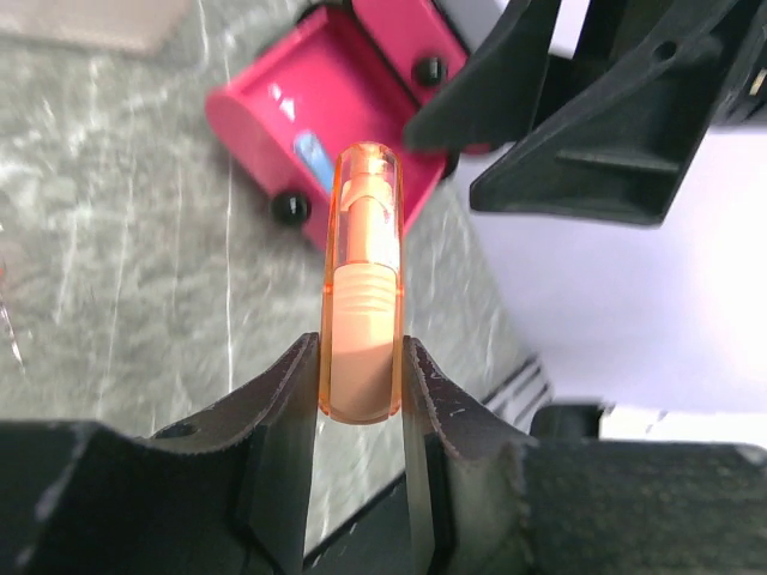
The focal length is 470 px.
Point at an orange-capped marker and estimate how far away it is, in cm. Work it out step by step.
Pixel: (361, 346)
Opposite edges: (359, 423), (367, 143)
Span in the image = √((367 - 359)² + (423 - 143)²) = 280 px
Physical span ≈ 8.7 cm
Depth = focal length · physical span / span in the image = 470 · 8.7 / 280 = 14.6 cm
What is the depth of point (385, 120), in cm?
44.2
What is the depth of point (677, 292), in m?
0.612
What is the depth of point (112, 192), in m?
0.304
